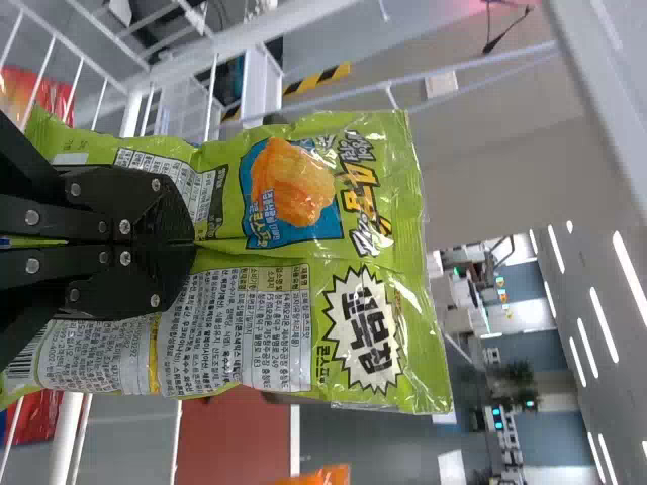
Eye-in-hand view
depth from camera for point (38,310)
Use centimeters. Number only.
10.4
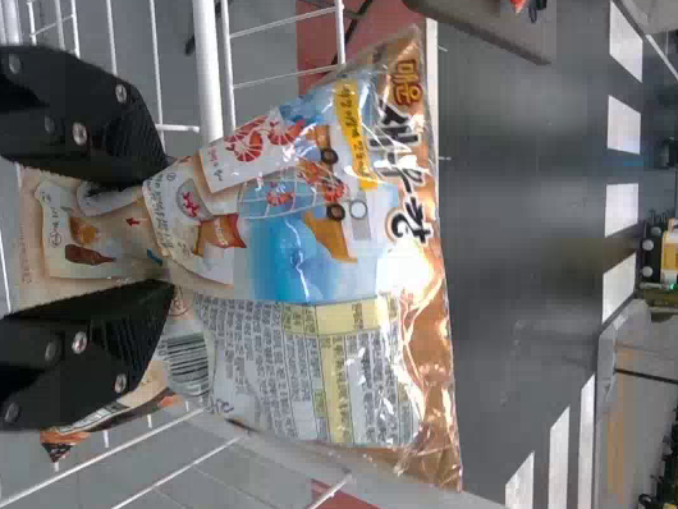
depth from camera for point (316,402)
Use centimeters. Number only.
17.9
